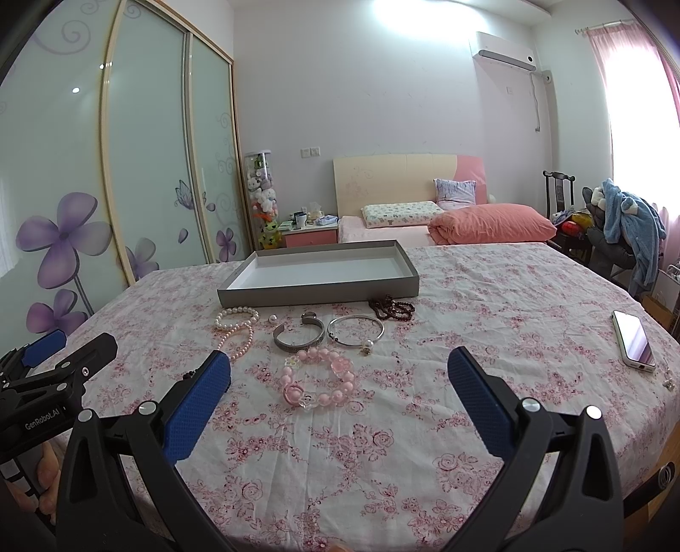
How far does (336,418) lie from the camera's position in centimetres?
20.9

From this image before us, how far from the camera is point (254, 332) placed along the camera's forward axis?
347 mm

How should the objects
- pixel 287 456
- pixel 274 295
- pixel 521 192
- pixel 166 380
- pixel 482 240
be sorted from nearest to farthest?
1. pixel 287 456
2. pixel 166 380
3. pixel 274 295
4. pixel 482 240
5. pixel 521 192

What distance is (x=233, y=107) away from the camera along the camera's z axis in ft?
6.50

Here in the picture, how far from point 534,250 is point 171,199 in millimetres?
1706

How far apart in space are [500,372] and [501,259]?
36.7cm

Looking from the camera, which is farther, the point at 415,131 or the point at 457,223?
the point at 415,131

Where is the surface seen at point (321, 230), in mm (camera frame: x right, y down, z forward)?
(-150, -371, 2146)

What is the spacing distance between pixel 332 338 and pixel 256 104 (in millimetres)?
2542

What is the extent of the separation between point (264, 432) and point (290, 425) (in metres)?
0.03

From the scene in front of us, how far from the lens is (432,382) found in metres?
0.23

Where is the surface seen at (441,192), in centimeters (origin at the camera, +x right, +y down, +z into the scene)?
(92.2, -75.8, 217.1)

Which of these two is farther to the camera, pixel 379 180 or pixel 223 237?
pixel 379 180

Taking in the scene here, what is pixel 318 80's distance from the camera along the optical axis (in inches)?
76.84

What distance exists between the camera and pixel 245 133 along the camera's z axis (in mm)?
2133

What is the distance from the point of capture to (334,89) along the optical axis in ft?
6.54

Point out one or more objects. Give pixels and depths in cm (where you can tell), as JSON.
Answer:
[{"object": "silver cuff", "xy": [297, 336], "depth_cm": 33.3}, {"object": "empty grey tray", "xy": [318, 292], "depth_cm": 39.4}, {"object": "thin bangle", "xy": [354, 330]}, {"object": "pink bead bracelet", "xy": [318, 380]}, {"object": "phone", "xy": [633, 344]}, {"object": "pink floral cloth", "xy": [488, 305], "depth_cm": 34.4}]

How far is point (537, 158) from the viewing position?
2147 millimetres
